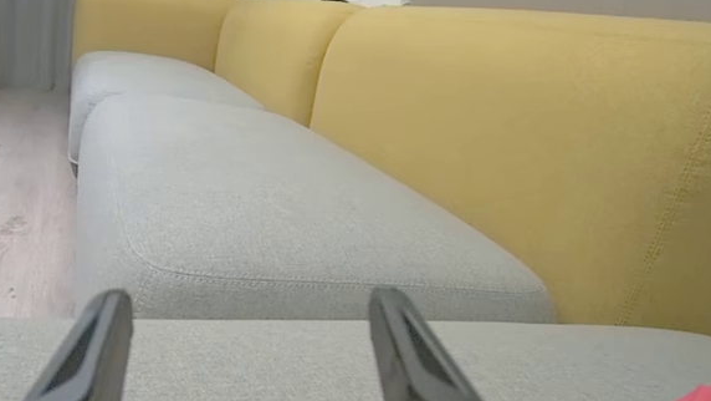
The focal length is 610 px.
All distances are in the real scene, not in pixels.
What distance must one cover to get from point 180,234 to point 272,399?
361mm

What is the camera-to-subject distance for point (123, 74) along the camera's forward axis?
188.5cm

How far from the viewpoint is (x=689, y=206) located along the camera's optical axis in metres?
0.78

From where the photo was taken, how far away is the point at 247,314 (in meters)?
0.63

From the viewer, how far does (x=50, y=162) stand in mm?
1938

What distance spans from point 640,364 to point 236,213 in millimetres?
435

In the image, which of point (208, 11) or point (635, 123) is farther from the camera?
point (208, 11)

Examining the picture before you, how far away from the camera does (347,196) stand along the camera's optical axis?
89.7cm

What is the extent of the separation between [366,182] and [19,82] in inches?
113.32

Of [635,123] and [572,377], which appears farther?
[635,123]

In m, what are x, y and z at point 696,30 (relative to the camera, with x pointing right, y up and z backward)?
(0.410, 0.204, -0.837)

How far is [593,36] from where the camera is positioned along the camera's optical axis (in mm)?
935

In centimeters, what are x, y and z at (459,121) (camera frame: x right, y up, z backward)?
(17.5, 13.4, -112.5)

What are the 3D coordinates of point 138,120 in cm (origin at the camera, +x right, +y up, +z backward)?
(-42.3, 15.9, -116.2)

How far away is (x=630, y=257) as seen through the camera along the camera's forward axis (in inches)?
31.66

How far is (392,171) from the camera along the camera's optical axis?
1.30 m

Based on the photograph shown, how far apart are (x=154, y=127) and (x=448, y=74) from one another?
544 mm

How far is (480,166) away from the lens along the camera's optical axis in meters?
1.05

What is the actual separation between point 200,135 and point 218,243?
494 millimetres

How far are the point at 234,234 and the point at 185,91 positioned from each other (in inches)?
46.98

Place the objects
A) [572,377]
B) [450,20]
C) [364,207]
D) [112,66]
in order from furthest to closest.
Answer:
[112,66]
[450,20]
[364,207]
[572,377]

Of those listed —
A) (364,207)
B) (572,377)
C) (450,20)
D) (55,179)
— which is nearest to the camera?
(572,377)

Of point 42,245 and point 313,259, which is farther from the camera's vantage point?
point 42,245
